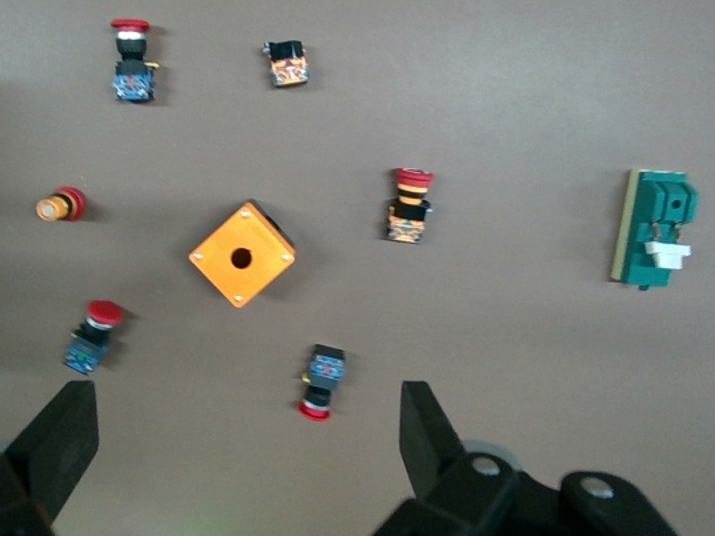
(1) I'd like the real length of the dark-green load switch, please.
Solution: Approximately 12.1 cm.
